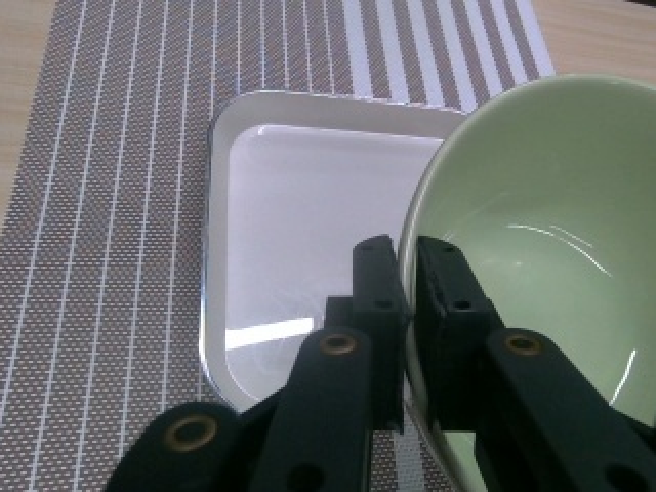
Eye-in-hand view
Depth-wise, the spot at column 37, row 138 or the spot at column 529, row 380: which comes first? The spot at column 529, row 380
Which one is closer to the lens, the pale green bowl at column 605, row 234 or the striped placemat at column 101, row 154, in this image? The pale green bowl
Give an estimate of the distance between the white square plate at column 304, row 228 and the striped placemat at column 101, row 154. 9.6 cm
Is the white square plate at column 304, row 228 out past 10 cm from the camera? Yep
